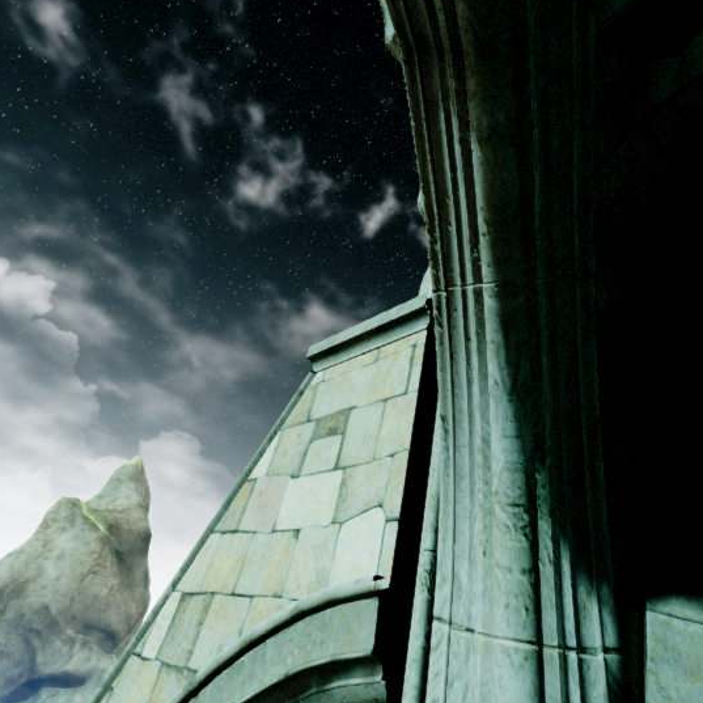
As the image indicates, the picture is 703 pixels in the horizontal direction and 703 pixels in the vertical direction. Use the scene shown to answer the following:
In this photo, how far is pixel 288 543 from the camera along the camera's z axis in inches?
104

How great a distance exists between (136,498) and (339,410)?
4769 centimetres

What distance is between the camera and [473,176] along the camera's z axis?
52.5 inches

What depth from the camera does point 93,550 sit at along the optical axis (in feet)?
123

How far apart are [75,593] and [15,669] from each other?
5416 mm

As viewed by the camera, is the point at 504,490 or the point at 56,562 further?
the point at 56,562

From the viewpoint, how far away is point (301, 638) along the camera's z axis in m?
2.07

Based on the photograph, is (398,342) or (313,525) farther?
(398,342)

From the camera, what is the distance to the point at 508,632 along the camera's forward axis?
3.73 ft

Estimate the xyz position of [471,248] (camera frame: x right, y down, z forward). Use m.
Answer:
(0.41, -0.35, 1.41)

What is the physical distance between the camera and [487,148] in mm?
1238

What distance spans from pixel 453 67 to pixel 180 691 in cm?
324

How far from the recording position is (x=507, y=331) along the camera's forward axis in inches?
53.1

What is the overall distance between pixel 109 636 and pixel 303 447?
44.2 meters

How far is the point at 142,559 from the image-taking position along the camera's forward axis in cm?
4051

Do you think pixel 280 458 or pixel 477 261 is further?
pixel 280 458

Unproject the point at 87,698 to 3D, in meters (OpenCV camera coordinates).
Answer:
(-19.34, 25.61, 31.32)

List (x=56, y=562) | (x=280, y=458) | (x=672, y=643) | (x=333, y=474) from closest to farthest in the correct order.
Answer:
(x=672, y=643) < (x=333, y=474) < (x=280, y=458) < (x=56, y=562)

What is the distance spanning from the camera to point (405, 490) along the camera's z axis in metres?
3.17

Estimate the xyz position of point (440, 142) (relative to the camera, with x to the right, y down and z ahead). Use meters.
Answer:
(0.31, -0.71, 1.44)

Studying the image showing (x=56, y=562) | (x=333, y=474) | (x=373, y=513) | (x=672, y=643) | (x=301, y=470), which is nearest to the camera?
(x=672, y=643)

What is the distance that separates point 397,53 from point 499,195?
7549 millimetres

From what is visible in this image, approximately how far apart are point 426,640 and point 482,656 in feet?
1.15
